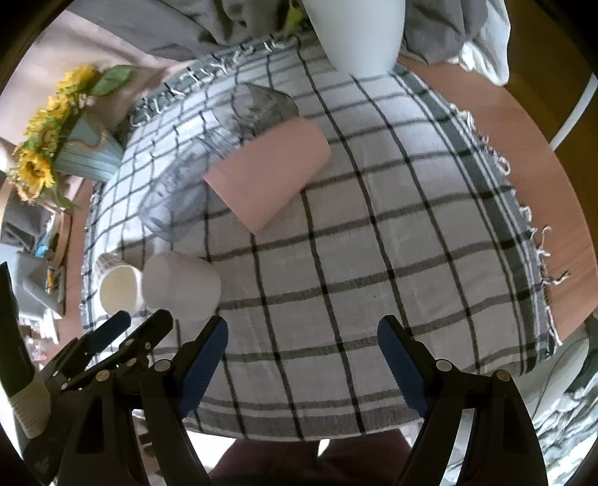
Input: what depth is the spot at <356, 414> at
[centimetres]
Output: 16.6 cm
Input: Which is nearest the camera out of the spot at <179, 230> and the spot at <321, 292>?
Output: the spot at <321, 292>
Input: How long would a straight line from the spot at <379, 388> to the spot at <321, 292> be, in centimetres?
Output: 10.2 cm
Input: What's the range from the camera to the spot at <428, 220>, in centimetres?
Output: 19.1 cm
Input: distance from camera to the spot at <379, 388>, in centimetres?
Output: 16.8 cm
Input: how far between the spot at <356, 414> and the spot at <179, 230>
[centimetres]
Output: 26.4 cm
